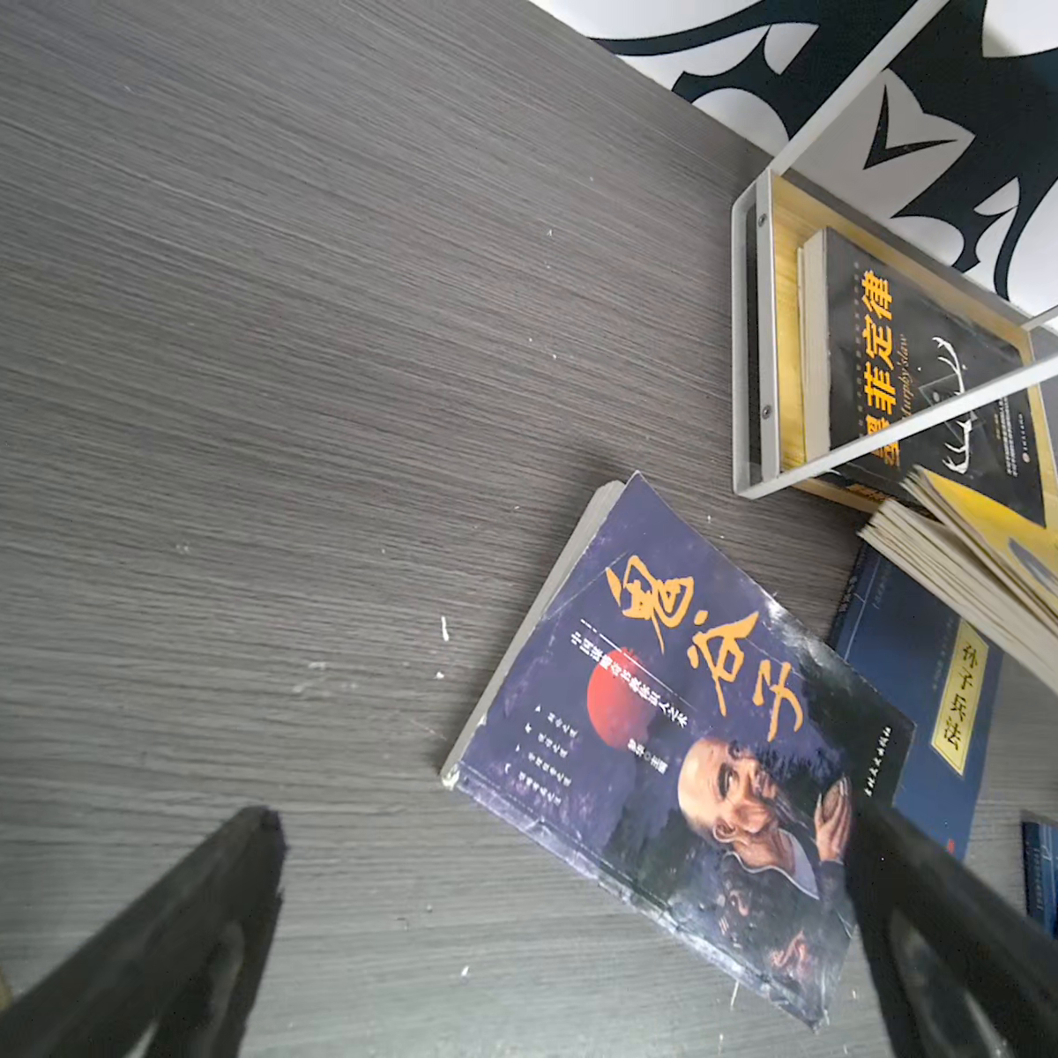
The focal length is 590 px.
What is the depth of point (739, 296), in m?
0.388
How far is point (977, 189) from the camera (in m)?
0.512
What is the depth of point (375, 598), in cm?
24.4
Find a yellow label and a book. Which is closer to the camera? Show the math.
Yellow label: pixel (954, 725), depth ≈ 37.0 cm
Book: pixel (672, 740), depth ≈ 27.0 cm
Comparison: 27.0 < 37.0
Closer: book
